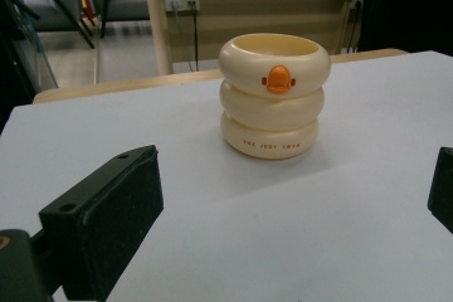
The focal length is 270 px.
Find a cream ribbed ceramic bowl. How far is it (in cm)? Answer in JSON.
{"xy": [274, 66], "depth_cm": 21.3}
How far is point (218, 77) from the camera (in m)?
0.496
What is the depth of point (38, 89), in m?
1.218
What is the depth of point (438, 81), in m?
0.478
